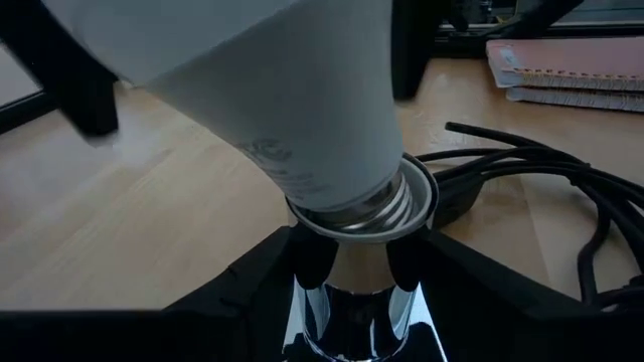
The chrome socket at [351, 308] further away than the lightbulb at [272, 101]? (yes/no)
Yes
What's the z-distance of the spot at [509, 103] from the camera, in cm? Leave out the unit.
29.7
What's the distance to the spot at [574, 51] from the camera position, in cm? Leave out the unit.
31.7
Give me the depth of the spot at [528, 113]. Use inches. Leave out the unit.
11.0
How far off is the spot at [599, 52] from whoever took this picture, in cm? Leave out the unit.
30.9
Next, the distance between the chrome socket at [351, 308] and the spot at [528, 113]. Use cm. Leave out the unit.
26.6
